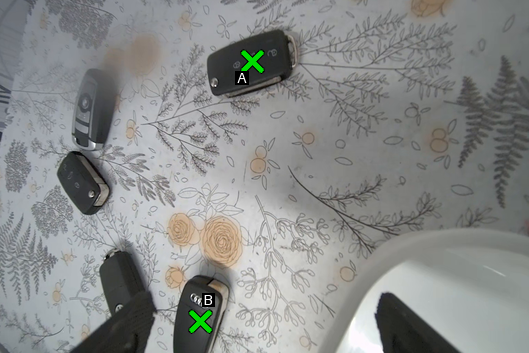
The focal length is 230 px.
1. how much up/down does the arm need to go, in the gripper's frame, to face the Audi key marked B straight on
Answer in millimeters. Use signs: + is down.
77
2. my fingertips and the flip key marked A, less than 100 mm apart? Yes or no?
No.
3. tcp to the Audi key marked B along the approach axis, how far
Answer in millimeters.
43
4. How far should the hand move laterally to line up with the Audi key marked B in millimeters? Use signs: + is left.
47
